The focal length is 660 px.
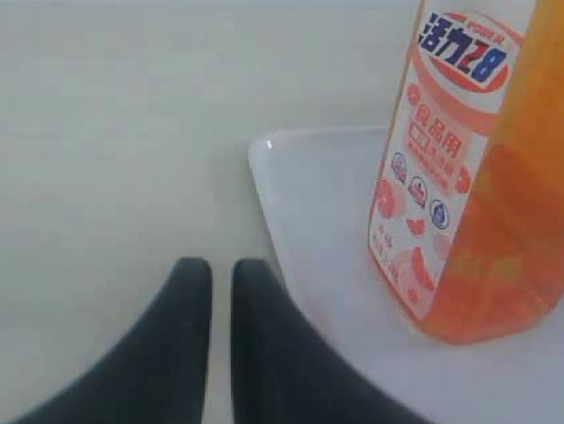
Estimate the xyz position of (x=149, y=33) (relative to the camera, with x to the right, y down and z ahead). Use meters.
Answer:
(-0.117, -0.158, 0.570)

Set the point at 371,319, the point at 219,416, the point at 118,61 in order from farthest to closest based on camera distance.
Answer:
1. the point at 118,61
2. the point at 371,319
3. the point at 219,416

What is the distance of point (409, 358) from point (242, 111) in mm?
230

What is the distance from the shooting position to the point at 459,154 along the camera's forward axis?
26.9 cm

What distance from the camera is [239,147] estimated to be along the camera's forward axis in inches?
17.28

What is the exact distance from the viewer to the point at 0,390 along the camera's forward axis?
280 millimetres

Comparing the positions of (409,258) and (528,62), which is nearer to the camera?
(528,62)

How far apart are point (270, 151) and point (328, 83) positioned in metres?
0.116

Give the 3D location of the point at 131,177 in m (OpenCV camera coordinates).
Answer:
(-0.093, -0.021, 0.403)

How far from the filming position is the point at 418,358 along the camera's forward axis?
31.6 cm

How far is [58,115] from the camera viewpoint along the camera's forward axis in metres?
0.451

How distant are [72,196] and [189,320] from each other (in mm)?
312

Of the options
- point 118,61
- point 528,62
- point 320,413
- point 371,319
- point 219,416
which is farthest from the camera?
point 118,61

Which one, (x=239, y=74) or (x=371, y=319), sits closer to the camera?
(x=371, y=319)

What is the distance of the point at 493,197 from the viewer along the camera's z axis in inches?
10.68

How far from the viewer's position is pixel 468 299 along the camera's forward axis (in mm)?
303

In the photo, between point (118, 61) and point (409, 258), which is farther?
point (118, 61)

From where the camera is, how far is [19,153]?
0.412m

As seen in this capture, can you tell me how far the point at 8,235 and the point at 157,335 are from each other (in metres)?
0.296

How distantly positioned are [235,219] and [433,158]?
0.135 meters

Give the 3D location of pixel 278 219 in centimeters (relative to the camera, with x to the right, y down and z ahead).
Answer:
(-0.2, 0.4, 38.2)

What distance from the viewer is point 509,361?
0.321 m

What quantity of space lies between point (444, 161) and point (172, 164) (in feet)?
0.639
